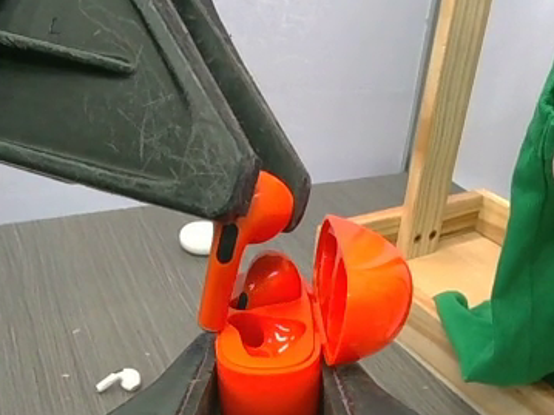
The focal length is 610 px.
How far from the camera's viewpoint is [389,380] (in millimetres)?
475

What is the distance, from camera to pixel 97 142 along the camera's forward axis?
0.121m

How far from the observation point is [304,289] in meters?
0.135

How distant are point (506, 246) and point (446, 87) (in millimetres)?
240

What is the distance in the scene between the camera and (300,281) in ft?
0.441

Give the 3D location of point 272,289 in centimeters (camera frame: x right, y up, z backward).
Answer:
(-0.1, -1.8, -13.2)

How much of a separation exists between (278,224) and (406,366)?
1.336ft

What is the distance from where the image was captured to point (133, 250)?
24.82 inches

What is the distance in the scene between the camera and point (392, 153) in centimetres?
93.9

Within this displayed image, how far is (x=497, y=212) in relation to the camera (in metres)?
0.677

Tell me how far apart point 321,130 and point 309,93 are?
58mm

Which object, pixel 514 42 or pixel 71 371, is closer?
pixel 71 371

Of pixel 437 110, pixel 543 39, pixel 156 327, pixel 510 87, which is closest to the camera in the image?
pixel 156 327

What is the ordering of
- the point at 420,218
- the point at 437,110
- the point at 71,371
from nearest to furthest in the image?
the point at 71,371 < the point at 437,110 < the point at 420,218

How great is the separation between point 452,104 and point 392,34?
30.7 cm

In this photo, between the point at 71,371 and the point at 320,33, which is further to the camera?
the point at 320,33

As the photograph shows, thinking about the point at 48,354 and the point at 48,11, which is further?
the point at 48,354

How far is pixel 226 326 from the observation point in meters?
0.120

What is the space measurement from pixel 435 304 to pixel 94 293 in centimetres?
30.5

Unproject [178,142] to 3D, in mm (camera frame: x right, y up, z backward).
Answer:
(-18, 12, -113)

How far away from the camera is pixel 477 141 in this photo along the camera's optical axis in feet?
2.796

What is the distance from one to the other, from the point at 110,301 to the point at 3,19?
0.440 metres

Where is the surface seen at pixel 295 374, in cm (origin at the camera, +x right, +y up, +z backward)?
(0.3, -3.0, -10.7)
